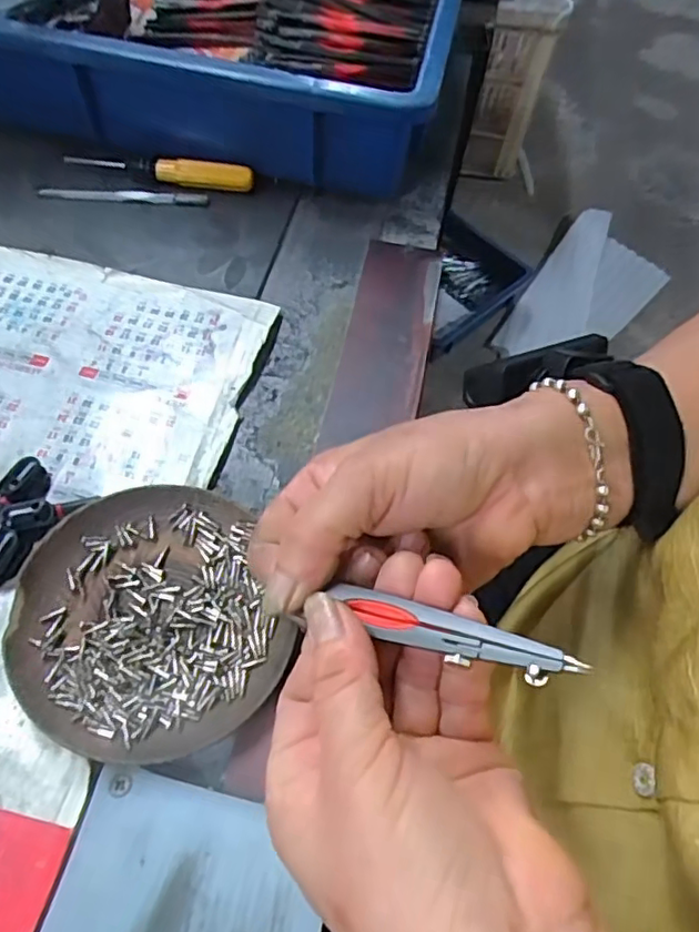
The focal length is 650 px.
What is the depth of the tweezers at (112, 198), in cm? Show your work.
Opposite edges: (36, 192), (209, 200)
Real size across the line of sight ≈ 11.3 cm
Apparent size = √((209 − 36)² + (200 − 192)²) = 173 px
Distance = focal length × real size / apparent size = 650 × 11.3 / 173 = 42.5 cm
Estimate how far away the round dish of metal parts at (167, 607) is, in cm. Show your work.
Opposite edges: (5, 629), (297, 627)
Real size across the line of sight ≈ 12.5 cm
Apparent size = √((297 − 5)² + (629 − 627)²) = 292 px
Distance = focal length × real size / apparent size = 650 × 12.5 / 292 = 27.8 cm
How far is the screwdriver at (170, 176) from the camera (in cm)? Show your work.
Opposite edges: (64, 161), (254, 180)
Real size across the line of sight ≈ 12.7 cm
Apparent size = √((254 − 64)² + (180 − 161)²) = 191 px
Distance = focal length × real size / apparent size = 650 × 12.7 / 191 = 43.2 cm
